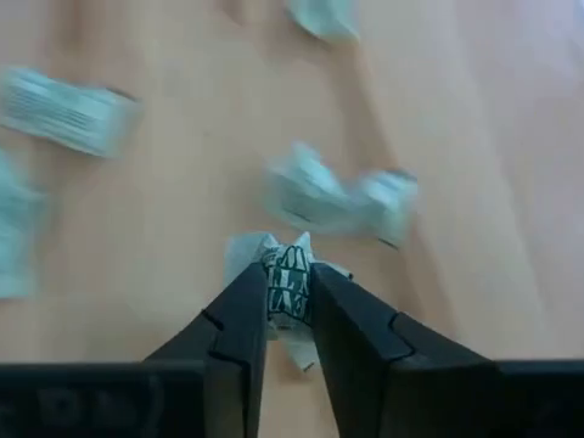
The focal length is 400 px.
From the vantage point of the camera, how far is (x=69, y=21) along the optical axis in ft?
0.523

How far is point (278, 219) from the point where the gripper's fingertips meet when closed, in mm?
41

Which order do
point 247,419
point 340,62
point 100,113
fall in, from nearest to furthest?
point 247,419 < point 100,113 < point 340,62

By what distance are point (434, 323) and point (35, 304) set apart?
142 millimetres

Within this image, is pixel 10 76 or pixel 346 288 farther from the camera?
pixel 10 76

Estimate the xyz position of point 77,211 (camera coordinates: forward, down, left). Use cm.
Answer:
(14.3, -0.3, 8.1)

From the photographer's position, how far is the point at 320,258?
0.146m

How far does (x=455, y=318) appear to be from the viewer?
0.474 ft

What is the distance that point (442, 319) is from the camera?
14.4 cm

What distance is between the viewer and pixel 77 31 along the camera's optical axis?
0.521ft

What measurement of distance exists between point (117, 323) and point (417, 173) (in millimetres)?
123

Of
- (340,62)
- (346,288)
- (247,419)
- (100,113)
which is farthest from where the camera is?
(340,62)

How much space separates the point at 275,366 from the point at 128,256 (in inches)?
2.58

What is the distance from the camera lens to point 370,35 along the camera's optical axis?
167 millimetres

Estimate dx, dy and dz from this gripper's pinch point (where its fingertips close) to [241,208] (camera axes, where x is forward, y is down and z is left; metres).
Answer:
(0.038, -0.022, 0.020)

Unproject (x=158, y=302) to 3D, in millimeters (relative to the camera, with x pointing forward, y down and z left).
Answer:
(138, 30, 47)

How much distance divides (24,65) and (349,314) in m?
0.165

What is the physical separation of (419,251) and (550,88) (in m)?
0.088

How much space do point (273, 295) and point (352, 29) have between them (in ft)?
0.376

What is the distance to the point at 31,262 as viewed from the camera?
0.449 ft

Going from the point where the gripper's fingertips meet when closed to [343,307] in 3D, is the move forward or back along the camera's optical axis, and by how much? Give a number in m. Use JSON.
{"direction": "back", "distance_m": 0.030}

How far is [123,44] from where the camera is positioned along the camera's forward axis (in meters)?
0.159

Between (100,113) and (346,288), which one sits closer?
(346,288)

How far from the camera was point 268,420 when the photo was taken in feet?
0.434

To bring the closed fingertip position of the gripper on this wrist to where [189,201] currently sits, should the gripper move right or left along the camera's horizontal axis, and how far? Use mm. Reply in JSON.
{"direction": "left", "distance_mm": 40}

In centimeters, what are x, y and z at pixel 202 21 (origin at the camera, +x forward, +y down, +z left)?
(16.4, -8.3, 3.8)

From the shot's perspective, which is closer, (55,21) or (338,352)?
(338,352)
